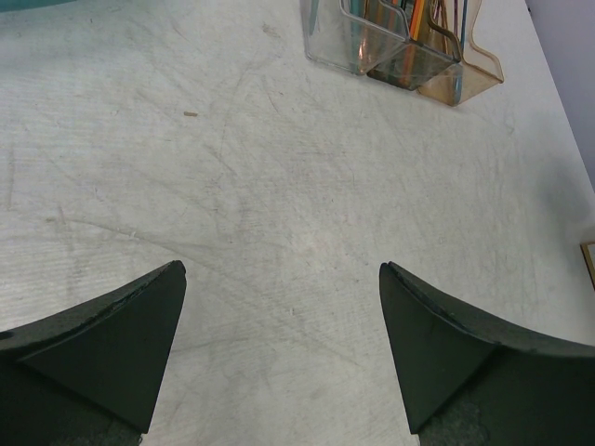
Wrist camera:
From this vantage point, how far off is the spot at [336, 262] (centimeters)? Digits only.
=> 31.5
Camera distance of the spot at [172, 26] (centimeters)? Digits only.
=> 29.1
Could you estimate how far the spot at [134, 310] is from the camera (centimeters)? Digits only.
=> 10.3
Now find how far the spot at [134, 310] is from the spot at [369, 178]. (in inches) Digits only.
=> 11.6
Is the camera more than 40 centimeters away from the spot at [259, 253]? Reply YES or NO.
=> NO
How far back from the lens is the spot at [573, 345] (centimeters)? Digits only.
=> 7.0
